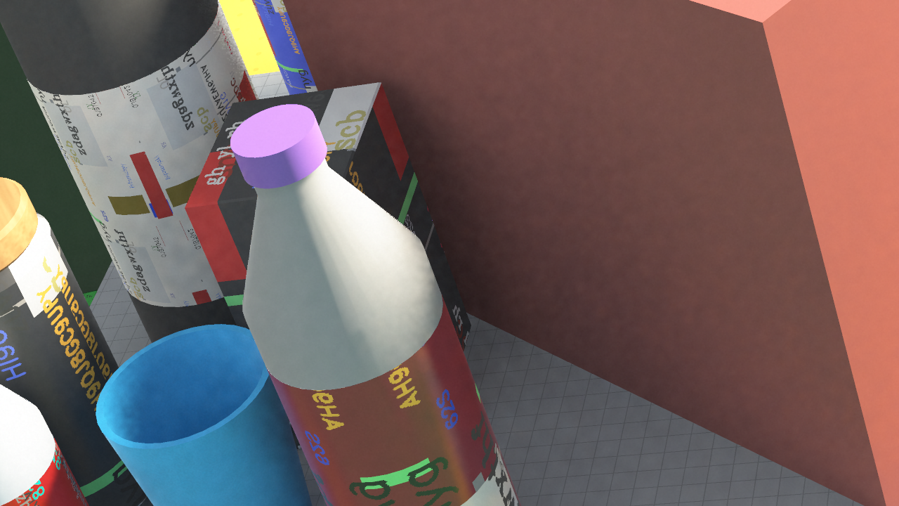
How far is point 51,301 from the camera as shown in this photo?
0.95m

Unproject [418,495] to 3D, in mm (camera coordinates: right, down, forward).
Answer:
(-11, 86, 856)

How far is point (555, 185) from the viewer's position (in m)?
0.93

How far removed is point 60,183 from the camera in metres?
2.81

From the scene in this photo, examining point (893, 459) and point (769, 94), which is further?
point (893, 459)

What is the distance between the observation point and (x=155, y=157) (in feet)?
3.31

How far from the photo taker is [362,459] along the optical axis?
2.776 feet

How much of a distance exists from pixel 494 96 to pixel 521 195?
0.165 ft

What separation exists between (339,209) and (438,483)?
0.368 ft

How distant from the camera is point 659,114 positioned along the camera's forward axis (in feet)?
2.75

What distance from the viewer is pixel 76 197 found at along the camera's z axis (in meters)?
2.83

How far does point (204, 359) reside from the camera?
953 millimetres

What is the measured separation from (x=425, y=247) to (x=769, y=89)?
25.9 cm

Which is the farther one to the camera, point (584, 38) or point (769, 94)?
point (584, 38)

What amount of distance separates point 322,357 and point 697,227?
0.15 m

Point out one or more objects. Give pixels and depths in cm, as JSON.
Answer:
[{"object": "bottle", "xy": [358, 334], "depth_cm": 81.4}]

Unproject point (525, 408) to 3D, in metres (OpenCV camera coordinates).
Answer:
(0.032, 0.065, 0.994)

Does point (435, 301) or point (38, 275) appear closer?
point (435, 301)
